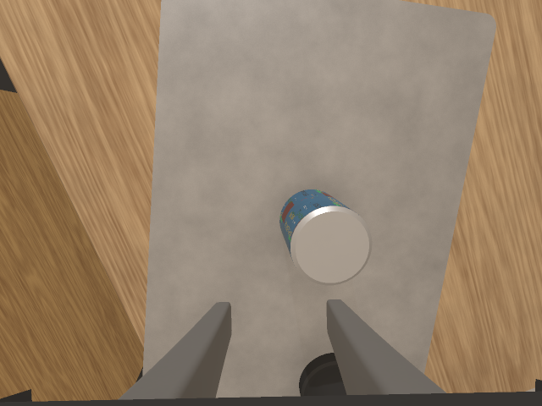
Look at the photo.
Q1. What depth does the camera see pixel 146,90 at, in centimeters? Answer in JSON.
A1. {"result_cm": 37.4}

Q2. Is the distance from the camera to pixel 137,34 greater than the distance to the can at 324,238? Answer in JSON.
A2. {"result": true}

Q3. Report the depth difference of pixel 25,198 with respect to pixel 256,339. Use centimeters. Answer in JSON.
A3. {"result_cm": 28.2}

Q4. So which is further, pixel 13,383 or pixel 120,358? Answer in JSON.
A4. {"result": "pixel 120,358"}

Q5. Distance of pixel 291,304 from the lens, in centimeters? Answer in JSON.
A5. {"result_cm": 43.1}

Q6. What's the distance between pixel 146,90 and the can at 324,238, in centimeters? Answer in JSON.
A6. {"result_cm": 24.8}

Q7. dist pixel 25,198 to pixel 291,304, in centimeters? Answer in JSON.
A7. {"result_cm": 62.2}

